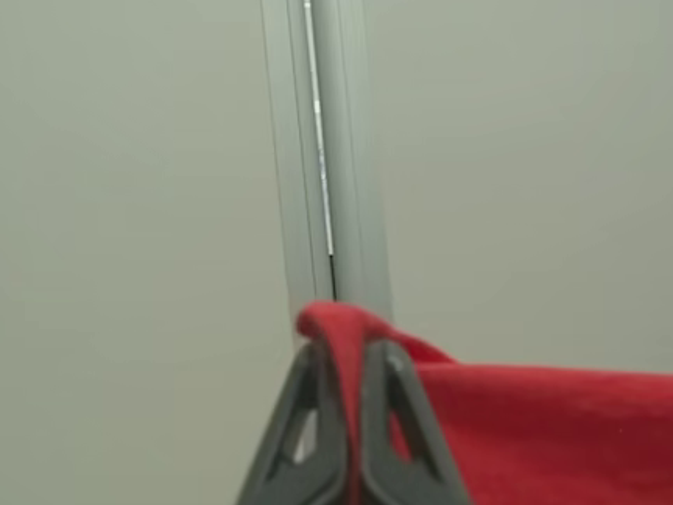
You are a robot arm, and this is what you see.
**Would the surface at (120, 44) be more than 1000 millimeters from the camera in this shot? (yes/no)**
no

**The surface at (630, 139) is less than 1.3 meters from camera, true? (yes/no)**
yes

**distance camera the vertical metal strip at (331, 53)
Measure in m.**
The vertical metal strip at (331, 53) sits about 0.57 meters away.

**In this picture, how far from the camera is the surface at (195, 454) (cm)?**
The depth is 49 centimeters.

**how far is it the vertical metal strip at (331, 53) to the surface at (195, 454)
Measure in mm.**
299 millimeters or so.

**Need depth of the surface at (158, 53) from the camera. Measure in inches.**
Around 21 inches.

